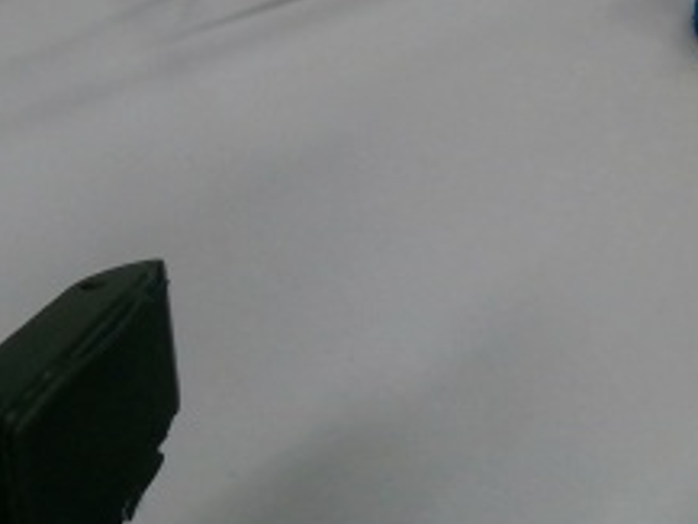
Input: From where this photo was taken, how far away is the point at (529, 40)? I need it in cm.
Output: 22.8 cm.
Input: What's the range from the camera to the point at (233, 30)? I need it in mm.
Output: 223 mm.
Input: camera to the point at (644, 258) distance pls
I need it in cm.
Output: 17.5 cm.
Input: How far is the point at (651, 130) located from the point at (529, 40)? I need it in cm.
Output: 5.2 cm.
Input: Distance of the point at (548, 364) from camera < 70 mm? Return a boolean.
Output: False
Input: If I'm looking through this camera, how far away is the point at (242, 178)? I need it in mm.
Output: 186 mm.
